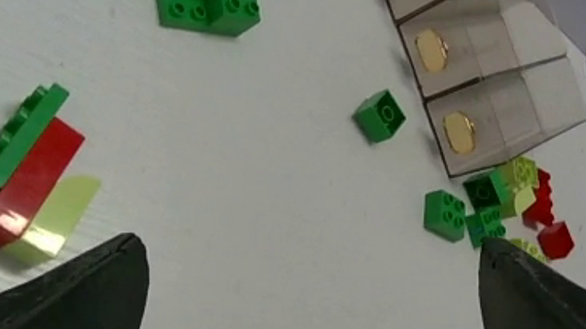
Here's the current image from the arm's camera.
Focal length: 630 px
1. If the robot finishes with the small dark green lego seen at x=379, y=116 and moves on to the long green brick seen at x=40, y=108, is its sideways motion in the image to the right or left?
left
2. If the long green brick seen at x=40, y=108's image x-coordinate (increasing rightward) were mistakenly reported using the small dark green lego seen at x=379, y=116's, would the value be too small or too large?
too large
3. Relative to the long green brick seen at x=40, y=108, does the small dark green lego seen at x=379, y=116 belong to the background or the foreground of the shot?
the background
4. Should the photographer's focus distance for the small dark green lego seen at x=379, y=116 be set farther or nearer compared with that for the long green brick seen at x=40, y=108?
farther
